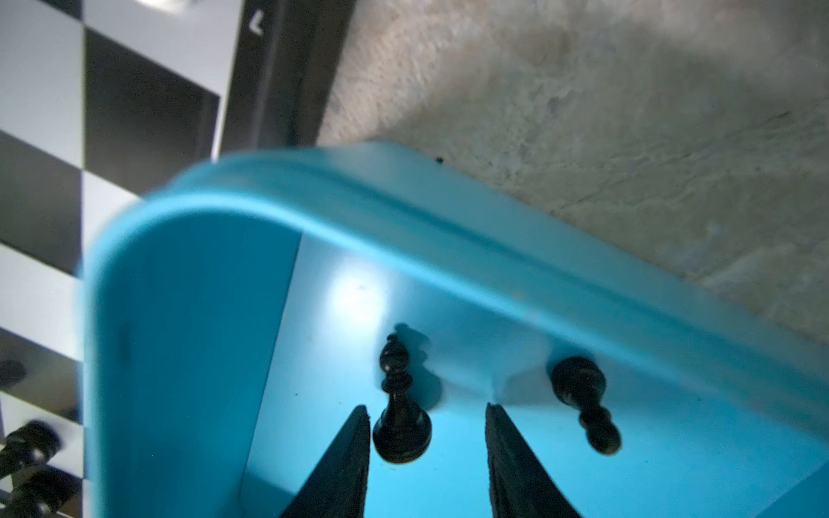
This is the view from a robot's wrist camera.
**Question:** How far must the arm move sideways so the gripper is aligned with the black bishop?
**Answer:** 0.8 centimetres left

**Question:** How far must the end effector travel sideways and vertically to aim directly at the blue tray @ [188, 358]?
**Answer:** 4.2 centimetres left / 4.8 centimetres up

